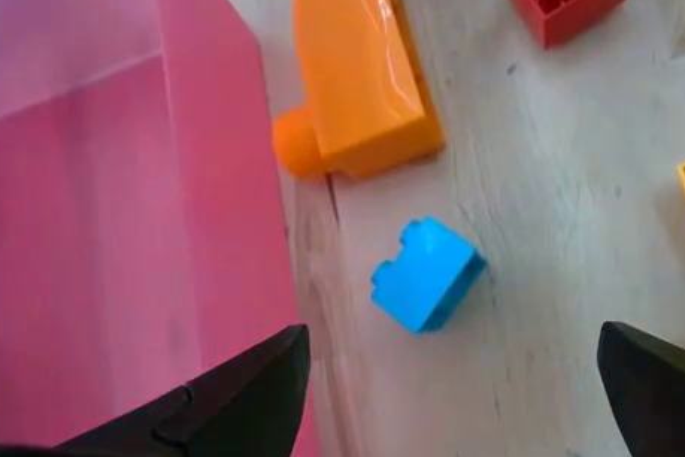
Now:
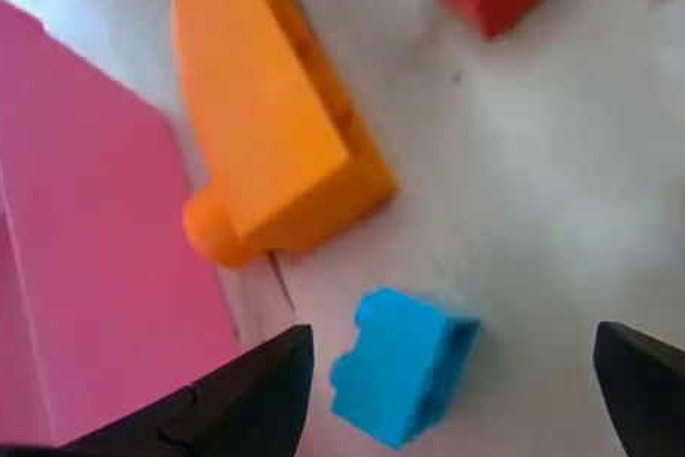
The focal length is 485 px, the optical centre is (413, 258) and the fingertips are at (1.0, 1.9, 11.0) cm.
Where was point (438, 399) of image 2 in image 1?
[445, 310]
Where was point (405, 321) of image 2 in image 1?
[441, 246]
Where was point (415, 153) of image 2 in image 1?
[463, 120]
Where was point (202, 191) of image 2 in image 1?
[295, 113]
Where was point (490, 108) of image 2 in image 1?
[530, 100]
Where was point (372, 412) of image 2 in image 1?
[401, 307]
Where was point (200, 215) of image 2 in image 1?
[291, 131]
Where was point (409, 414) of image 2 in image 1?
[428, 314]
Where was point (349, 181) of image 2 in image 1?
[417, 133]
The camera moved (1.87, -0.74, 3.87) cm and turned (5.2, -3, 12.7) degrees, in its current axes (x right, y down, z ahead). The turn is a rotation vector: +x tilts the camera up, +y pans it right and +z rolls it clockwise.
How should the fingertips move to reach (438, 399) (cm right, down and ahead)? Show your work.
Match in image 1: (445, 310)
Lens distortion: small
Without the rotation = (445, 310) rotated by (-5.2, 3, -12.7) degrees = (487, 344)
Shift in y = 344 - 399 = -55 px
Pixels from centre = 344 - 258 = 86 px
Depth = (focal length * move down - pixels from centre * move ahead) / shift = (485 * (-0.74) - 86 * 3.87) / (-55) = (-358.9 - 332.82) / (-55) = -691.72 / (-55) = 12.6 cm
Right of the camera = (x - centre x) * depth / focal length = (438 - 413) * 12.6 / 485 = 0.6 cm
Down from the camera = (y - centre y) * depth / focal length = (399 - 258) * 12.6 / 485 = 3.7 cm
Offset = (right, down, depth) - fingertips = (0.6, 3.7, 12.6) - (1.0, 1.9, 11.0) = (-0.4, 1.8, 1.6) cm
Would closing now pinch that exact spot? no
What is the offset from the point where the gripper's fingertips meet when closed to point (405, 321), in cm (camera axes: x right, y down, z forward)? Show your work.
Match in image 1: (441, 246)
Lens distortion: small
Without the rotation = (441, 246) rotated by (-5.2, 3, -12.7) degrees = (468, 281)
Shift in x = 468 - 405 = 63 px
Pixels from centre = 468 - 413 = 55 px
Depth = (focal length * move right - pixels from centre * move ahead) / shift = (485 * 1.87 - 55 * 3.87) / 63 = (906.95 - 212.85) / 63 = 694.1 / 63 = 11.0 cm
Right of the camera = (x - centre x) * depth / focal length = (405 - 413) * 11.0 / 485 = -0.2 cm
Down from the camera = (y - centre y) * depth / focal length = (321 - 258) * 11.0 / 485 = 1.4 cm
Offset = (right, down, depth) - fingertips = (-0.2, 1.4, 11.0) - (1.0, 1.9, 11.0) = (-1.2, -0.5, 0.0) cm
Would closing now pinch that exact spot? yes
